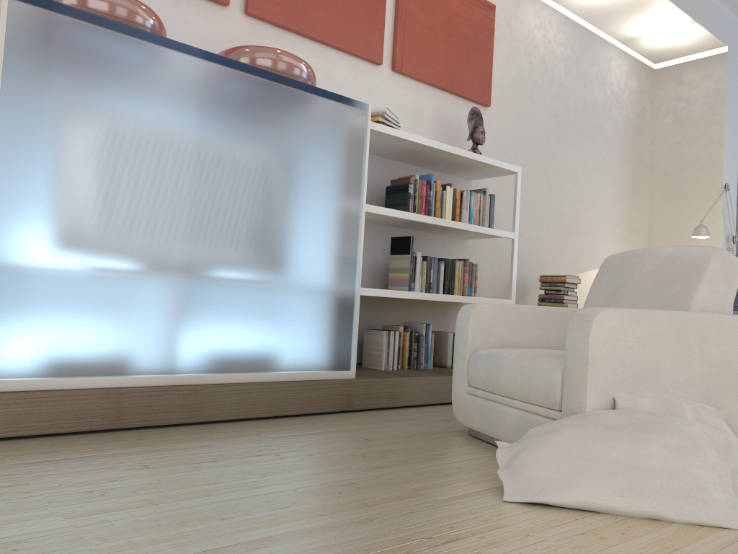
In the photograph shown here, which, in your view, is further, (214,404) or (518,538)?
(214,404)

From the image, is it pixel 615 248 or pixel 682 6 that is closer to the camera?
pixel 682 6

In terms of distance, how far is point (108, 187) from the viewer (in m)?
2.42

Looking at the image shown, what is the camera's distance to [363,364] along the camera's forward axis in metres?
3.85

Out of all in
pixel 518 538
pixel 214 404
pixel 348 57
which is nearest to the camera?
pixel 518 538

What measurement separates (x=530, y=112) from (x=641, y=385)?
11.9 ft

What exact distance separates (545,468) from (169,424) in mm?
1486

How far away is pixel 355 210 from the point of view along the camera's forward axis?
10.5ft

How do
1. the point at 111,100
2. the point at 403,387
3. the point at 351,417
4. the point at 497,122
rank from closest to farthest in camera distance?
the point at 111,100 → the point at 351,417 → the point at 403,387 → the point at 497,122

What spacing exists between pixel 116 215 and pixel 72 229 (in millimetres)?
171

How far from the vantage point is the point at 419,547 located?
143 centimetres

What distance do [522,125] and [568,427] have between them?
3733 mm

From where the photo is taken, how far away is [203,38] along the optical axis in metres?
3.40

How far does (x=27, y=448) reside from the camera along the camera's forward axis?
210cm

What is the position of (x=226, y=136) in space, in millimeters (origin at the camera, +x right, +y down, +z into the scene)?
(-611, -601, 2742)

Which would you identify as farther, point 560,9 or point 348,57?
point 560,9

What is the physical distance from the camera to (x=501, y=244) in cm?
505

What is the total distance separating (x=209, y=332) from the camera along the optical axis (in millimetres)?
2693

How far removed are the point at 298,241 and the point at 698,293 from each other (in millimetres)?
1690

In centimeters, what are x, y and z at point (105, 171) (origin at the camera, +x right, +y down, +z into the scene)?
(-100, -40, 242)

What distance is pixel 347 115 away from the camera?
10.4 ft

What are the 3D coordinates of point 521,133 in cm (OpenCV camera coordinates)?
(124, -117, 521)

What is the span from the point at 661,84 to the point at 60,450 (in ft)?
21.7
